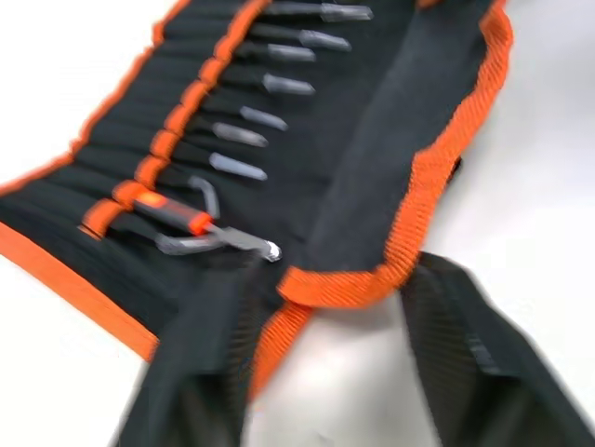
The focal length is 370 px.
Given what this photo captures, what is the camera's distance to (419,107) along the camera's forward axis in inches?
4.95

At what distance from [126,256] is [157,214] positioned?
0.057 ft

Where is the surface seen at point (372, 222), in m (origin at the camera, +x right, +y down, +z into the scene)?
(0.022, 0.000, 0.106)

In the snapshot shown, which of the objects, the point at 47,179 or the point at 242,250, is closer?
the point at 242,250

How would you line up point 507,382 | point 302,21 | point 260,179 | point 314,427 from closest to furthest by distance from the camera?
point 507,382, point 314,427, point 260,179, point 302,21

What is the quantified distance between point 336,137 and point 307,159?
14 mm

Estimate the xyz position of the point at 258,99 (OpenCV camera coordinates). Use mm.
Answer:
(-16, -52, 155)

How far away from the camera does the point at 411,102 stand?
0.129m

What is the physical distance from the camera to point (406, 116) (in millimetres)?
127

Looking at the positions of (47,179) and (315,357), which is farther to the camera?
(47,179)

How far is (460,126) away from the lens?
10.3 cm

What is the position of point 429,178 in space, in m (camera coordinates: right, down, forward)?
(0.035, -0.011, 0.096)

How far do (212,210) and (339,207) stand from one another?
45 millimetres

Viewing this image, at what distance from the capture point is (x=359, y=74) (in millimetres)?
147

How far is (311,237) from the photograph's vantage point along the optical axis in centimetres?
11.3

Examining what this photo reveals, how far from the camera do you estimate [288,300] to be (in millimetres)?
104

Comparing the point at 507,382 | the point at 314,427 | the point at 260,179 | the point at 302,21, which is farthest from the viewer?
the point at 302,21

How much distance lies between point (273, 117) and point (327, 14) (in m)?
0.063

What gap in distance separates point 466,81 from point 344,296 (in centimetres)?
8.1

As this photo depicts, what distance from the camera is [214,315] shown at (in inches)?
2.49

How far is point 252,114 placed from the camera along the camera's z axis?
15.0cm

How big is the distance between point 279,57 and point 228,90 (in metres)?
0.027

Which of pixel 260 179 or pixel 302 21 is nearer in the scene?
pixel 260 179
